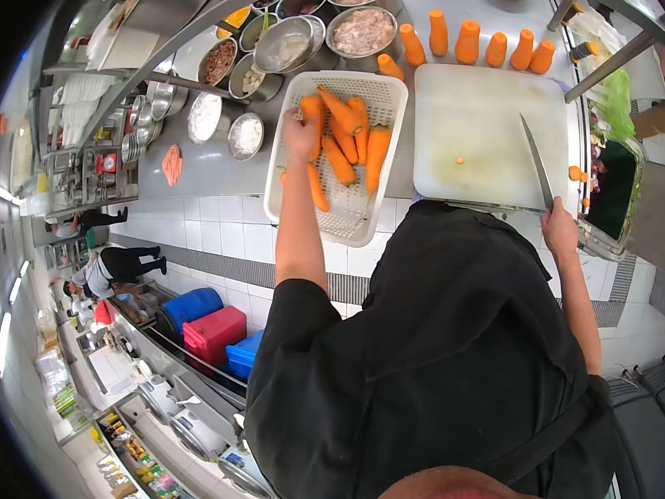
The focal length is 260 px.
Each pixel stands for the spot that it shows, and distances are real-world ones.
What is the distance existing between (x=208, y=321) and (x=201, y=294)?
53.1 centimetres

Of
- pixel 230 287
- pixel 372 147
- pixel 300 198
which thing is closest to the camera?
pixel 300 198

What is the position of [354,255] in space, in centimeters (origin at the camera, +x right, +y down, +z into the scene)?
(14.5, 4.3, 169.2)

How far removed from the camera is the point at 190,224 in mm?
2453

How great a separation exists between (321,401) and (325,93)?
0.63 m

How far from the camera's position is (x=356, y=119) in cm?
52.5

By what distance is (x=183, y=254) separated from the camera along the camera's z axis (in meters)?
2.67

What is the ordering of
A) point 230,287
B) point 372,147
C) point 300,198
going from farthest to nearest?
point 230,287 > point 372,147 > point 300,198

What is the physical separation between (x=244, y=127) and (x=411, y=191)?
570 millimetres

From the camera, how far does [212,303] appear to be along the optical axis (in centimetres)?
222.7

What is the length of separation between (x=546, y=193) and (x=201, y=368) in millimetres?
2268

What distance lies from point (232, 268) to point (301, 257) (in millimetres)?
2105

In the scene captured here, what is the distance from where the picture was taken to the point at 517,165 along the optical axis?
44.7 centimetres

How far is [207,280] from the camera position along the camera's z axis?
2495 millimetres

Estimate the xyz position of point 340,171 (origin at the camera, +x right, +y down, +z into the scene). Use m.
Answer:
(0.018, -0.196, 0.626)

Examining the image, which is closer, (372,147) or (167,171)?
(372,147)

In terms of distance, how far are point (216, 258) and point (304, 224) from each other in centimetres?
222.1

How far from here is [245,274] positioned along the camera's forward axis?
2260mm

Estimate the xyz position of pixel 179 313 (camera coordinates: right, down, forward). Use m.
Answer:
(-1.502, 0.603, 2.094)

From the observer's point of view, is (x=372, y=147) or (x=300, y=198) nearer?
(x=300, y=198)

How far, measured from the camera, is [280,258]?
17.89 inches

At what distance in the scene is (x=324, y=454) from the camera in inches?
6.24
